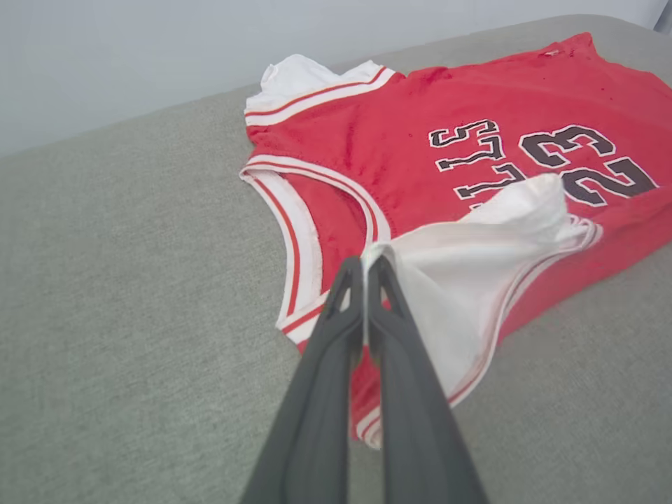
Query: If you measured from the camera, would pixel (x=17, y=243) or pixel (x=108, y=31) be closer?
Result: Pixel (x=17, y=243).
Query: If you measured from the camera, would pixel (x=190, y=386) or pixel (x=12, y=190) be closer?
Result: Pixel (x=190, y=386).
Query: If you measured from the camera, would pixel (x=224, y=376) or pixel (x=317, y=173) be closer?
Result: Pixel (x=224, y=376).
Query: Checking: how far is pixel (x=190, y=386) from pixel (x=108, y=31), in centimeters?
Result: 52.5 centimeters.
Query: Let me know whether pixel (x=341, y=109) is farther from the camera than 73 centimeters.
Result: No.
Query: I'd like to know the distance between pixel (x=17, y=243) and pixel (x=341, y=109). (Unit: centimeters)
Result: 27.7 centimeters.
